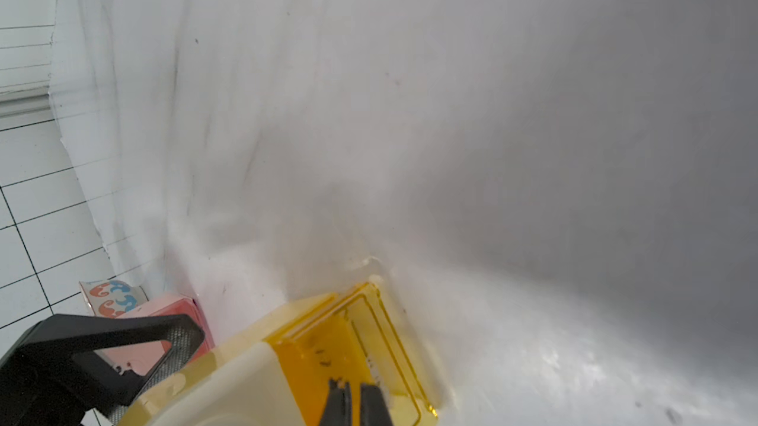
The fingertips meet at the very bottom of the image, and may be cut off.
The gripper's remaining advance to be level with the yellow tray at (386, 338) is 3 centimetres.
